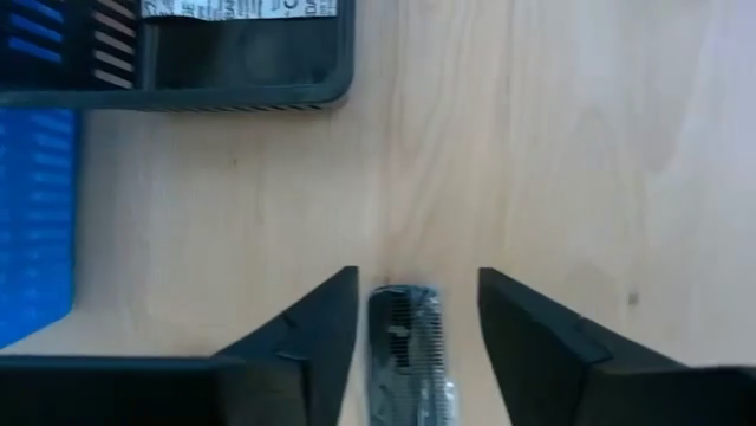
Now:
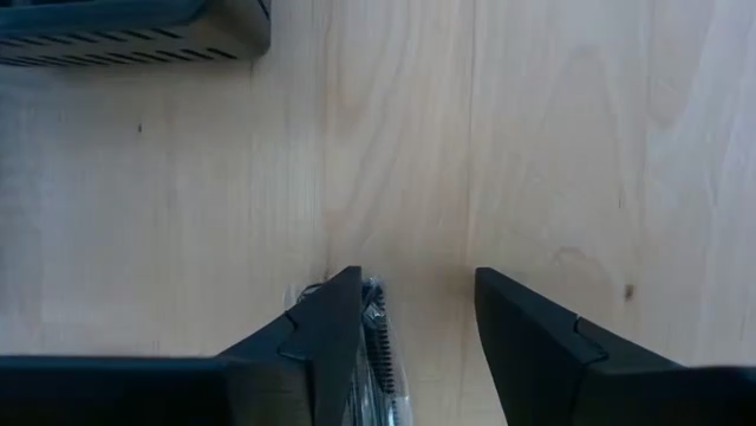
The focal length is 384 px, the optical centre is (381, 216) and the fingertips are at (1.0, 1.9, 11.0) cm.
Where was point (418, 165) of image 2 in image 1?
[462, 195]
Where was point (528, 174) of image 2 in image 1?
[550, 203]
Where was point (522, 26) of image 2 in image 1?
[545, 90]
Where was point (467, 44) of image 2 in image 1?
[502, 102]
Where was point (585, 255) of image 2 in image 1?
[596, 265]
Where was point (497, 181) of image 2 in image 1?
[526, 208]
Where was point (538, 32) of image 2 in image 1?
[557, 95]
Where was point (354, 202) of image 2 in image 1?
[411, 223]
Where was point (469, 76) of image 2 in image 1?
[503, 127]
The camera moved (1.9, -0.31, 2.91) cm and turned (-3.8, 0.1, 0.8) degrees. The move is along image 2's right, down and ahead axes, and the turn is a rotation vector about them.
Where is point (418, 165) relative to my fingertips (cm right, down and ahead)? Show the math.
Same point in image 1: (462, 195)
Lens distortion: small
With the camera's turn undone = (462, 195) rotated by (3.8, -0.1, -0.8) degrees = (461, 168)
Shift in x = 461 - 418 = 43 px
Pixels from centre = 461 - 381 = 80 px
Depth = (focal length * move right - pixels from centre * move ahead) / shift = (384 * 1.9 - 80 * 2.91) / 43 = (729.6 - 232.8) / 43 = 496.8 / 43 = 11.6 cm
Right of the camera = (x - centre x) * depth / focal length = (418 - 381) * 11.6 / 384 = 1.1 cm
Down from the camera = (y - centre y) * depth / focal length = (165 - 216) * 11.6 / 384 = -1.5 cm
Offset = (right, down, depth) - fingertips = (1.1, -1.5, 11.6) - (1.0, 1.9, 11.0) = (0.1, -3.4, 0.6) cm
Between the fingers? no
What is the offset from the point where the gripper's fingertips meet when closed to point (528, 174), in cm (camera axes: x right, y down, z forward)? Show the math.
Same point in image 1: (550, 203)
Lens distortion: small
With the camera's turn undone = (550, 203) rotated by (3.8, -0.1, -0.8) degrees = (550, 175)
Shift in x = 550 - 528 = 22 px
Pixels from centre = 550 - 381 = 169 px
Depth = (focal length * move right - pixels from centre * move ahead) / shift = (384 * 1.9 - 169 * 2.91) / 22 = (729.6 - 491.79) / 22 = 237.81 / 22 = 10.8 cm
Right of the camera = (x - centre x) * depth / focal length = (528 - 381) * 10.8 / 384 = 4.1 cm
Down from the camera = (y - centre y) * depth / focal length = (174 - 216) * 10.8 / 384 = -1.2 cm
Offset = (right, down, depth) - fingertips = (4.1, -1.2, 10.8) - (1.0, 1.9, 11.0) = (3.1, -3.1, -0.2) cm
Between the fingers? no
